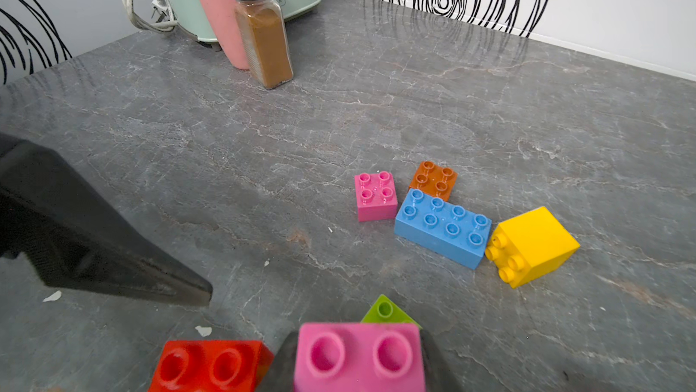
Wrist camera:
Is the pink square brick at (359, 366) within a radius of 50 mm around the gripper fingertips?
yes
